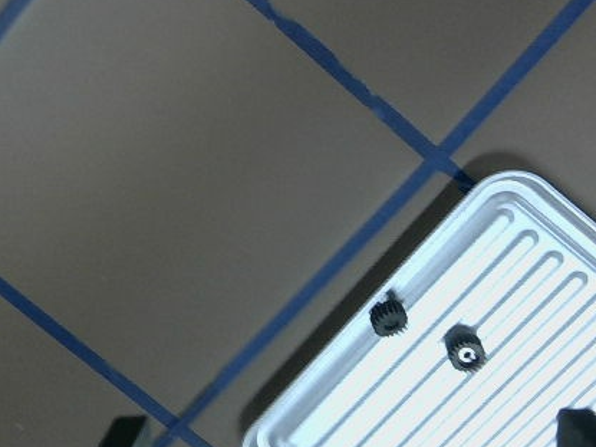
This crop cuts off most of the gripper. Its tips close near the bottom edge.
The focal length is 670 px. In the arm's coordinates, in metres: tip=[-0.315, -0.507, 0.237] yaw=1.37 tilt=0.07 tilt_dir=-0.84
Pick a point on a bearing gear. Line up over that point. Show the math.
Bearing gear: at (464, 348)
Where the gripper would land: (338, 214)
Error right in the image ≈ 0.076 m
Error up in the image ≈ -0.083 m
Image right, in the arm's axes = (cos(yaw), sin(yaw)) = (cos(1.37), sin(1.37)) = (0.199, 0.980)
Image up, in the arm's axes = (-sin(yaw), cos(yaw)) = (-0.980, 0.199)
Move = error right · image right + error up · image up = 0.076 · (0.199, 0.980) + (-0.083) · (-0.980, 0.199) = (0.096, 0.058) m
Target = tip + move = (-0.315, -0.507) + (0.096, 0.058) = (-0.219, -0.449) m
Distance to move = √(0.096² + 0.058²) = 0.112 m
Lined up before moving (within 0.02 m)? 0.112 ≥ 0.02, so no
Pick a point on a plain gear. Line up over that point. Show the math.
Plain gear: at (387, 315)
Where the gripper would land: (338, 214)
Error right in the image ≈ 0.029 m
Error up in the image ≈ -0.059 m
Image right, in the arm's axes = (cos(yaw), sin(yaw)) = (cos(1.37), sin(1.37)) = (0.199, 0.980)
Image up, in the arm's axes = (-sin(yaw), cos(yaw)) = (-0.980, 0.199)
Move = error right · image right + error up · image up = 0.029 · (0.199, 0.980) + (-0.059) · (-0.980, 0.199) = (0.064, 0.017) m
Target = tip + move = (-0.315, -0.507) + (0.064, 0.017) = (-0.251, -0.490) m
Distance to move = √(0.064² + 0.017²) = 0.066 m
Lined up before moving (within 0.02 m)? 0.066 ≥ 0.02, so no
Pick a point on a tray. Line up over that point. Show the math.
Tray: at (586, 329)
Where the gripper would land: (338, 214)
Error right in the image ≈ 0.151 m
Error up in the image ≈ -0.073 m
Image right, in the arm's axes = (cos(yaw), sin(yaw)) = (cos(1.37), sin(1.37)) = (0.199, 0.980)
Image up, in the arm's axes = (-sin(yaw), cos(yaw)) = (-0.980, 0.199)
Move = error right · image right + error up · image up = 0.151 · (0.199, 0.980) + (-0.073) · (-0.980, 0.199) = (0.102, 0.133) m
Target = tip + move = (-0.315, -0.507) + (0.102, 0.133) = (-0.213, -0.374) m
Distance to move = √(0.102² + 0.133²) = 0.168 m
Lined up before moving (within 0.02 m)? 0.168 ≥ 0.02, so no
